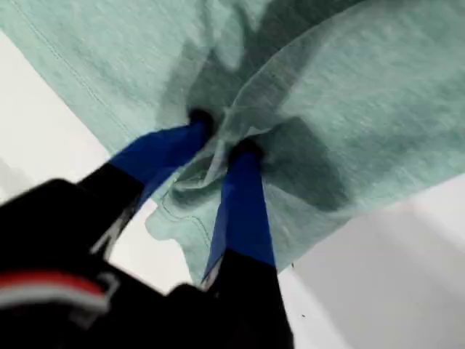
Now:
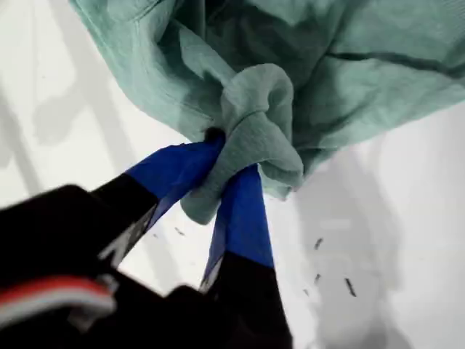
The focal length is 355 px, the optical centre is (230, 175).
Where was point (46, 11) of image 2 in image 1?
out of view
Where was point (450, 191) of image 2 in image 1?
out of view
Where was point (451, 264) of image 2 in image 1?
out of view
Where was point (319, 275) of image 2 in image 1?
out of view
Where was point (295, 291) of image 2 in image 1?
out of view
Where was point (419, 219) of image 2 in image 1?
out of view
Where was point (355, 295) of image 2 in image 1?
out of view
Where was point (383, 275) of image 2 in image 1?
out of view
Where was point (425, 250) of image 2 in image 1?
out of view
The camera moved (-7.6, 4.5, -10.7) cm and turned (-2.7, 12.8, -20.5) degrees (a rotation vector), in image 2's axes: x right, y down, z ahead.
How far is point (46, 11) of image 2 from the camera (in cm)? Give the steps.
Same point in image 1: out of view, so can't triangulate
Depth by eye ≈ 32.3 cm
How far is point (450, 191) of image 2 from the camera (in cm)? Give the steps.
Same point in image 1: out of view, so can't triangulate
Depth by eye ≈ 21.1 cm
